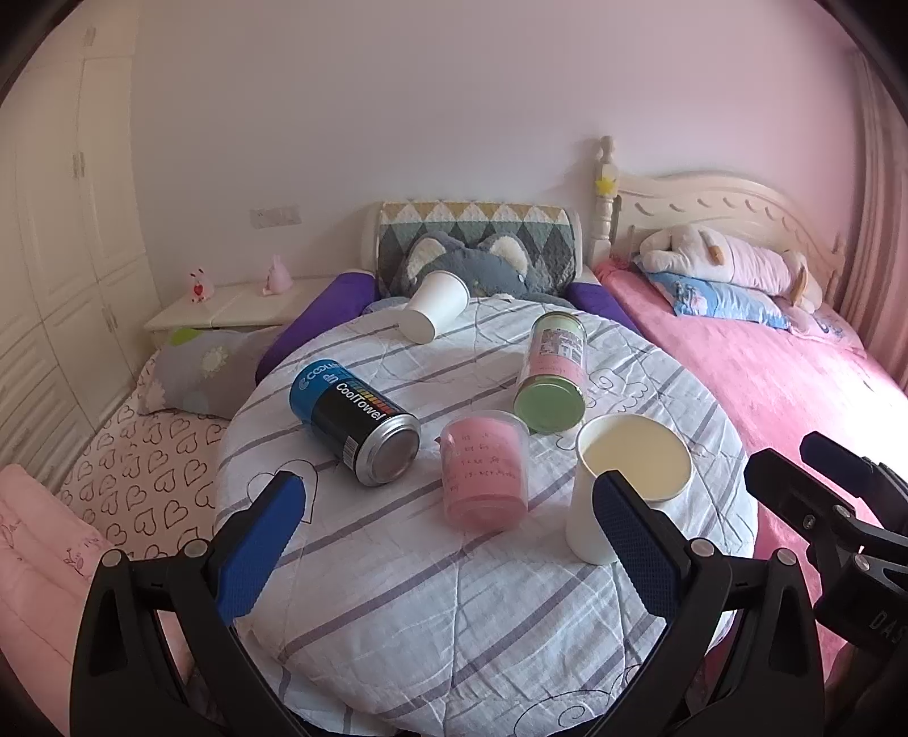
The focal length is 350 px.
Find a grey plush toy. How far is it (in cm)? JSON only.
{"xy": [496, 265], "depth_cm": 99.1}
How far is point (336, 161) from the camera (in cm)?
112.2
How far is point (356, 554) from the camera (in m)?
0.209
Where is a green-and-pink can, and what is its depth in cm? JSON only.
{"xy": [550, 400], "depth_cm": 29.4}
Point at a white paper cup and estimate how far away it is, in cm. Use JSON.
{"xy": [442, 295], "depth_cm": 44.3}
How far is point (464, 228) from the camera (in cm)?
108.1
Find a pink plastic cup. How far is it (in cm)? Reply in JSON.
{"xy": [483, 446], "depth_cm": 22.9}
